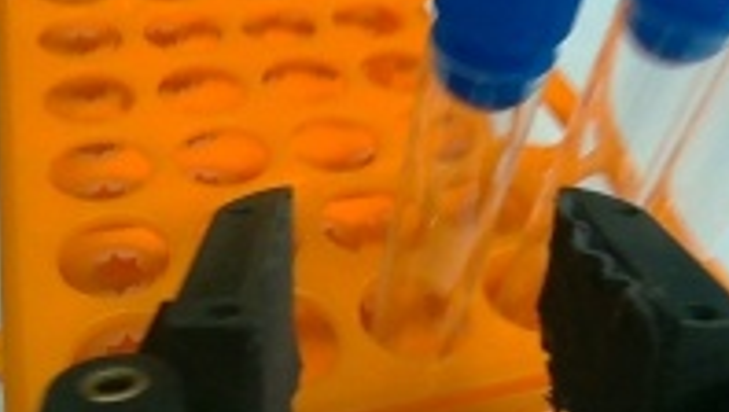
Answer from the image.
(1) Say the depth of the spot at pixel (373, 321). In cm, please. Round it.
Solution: Looks like 13 cm.
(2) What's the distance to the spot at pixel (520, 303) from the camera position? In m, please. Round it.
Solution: Somewhere near 0.13 m.
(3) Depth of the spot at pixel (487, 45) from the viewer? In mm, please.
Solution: 86 mm, roughly.
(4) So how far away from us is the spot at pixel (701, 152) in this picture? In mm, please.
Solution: I'd say 128 mm.
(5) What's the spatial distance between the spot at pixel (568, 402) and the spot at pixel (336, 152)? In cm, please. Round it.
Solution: The distance is about 8 cm.
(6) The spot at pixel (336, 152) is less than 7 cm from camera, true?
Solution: No.
